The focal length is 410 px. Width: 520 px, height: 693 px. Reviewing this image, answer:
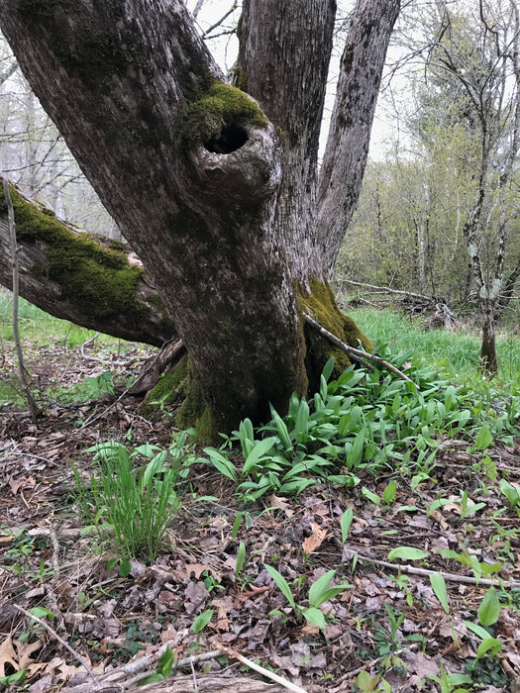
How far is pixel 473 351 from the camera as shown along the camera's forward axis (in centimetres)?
613

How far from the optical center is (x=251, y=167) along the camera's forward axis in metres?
1.79

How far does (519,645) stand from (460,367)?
4106 mm

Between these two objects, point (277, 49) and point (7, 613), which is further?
point (277, 49)

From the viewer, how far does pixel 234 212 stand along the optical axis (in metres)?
2.00

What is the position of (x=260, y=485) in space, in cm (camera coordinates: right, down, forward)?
(1, 73, 214)

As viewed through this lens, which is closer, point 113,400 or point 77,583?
point 77,583

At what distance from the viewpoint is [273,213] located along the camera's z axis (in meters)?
2.20

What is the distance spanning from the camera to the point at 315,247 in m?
3.43

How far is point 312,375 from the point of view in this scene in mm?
3205

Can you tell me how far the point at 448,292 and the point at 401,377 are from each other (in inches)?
388

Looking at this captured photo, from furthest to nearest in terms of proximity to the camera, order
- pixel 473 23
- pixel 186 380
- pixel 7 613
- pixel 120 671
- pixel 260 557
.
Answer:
pixel 473 23
pixel 186 380
pixel 260 557
pixel 7 613
pixel 120 671

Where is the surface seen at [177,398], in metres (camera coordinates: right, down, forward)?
(-0.66, 0.42, 3.28)

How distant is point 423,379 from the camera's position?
3.32 metres

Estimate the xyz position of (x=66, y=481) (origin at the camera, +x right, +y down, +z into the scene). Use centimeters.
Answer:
(-111, 78, 234)

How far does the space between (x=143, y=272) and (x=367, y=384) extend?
215 centimetres

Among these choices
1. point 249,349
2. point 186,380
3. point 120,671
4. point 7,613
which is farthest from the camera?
point 186,380

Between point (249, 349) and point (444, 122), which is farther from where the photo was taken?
point (444, 122)

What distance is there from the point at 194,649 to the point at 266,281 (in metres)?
1.70

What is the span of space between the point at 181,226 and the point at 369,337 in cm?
425

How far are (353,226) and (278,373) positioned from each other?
457 inches

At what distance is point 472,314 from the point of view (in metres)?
10.6

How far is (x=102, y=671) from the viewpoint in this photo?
1272mm
